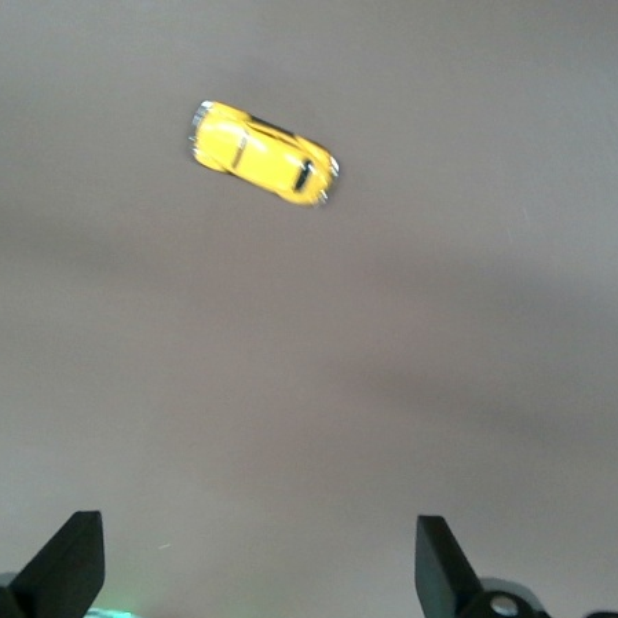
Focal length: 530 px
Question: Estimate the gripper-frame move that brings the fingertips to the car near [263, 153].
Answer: left 13 mm, up 163 mm, forward 242 mm

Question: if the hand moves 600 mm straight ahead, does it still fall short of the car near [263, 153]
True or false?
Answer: false

